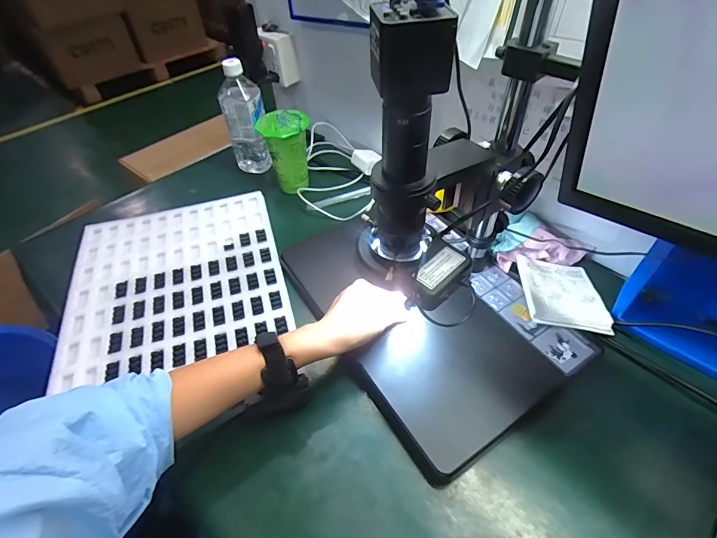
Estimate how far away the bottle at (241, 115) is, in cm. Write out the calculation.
Opposite edges: (228, 57), (262, 173)
Physical size ≈ 21.8 cm
Apparent size = √((262 − 228)² + (173 − 57)²) = 121 px
Focal length ≈ 390 px
Distance from the camera = focal length × physical size / apparent size = 390 × 21.8 / 121 = 70.3 cm
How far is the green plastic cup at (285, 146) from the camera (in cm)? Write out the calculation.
Opposite edges: (286, 109), (286, 193)
Physical size ≈ 14.6 cm
Apparent size = 193 − 109 = 84 px
Distance from the camera = focal length × physical size / apparent size = 390 × 14.6 / 84 = 67.8 cm
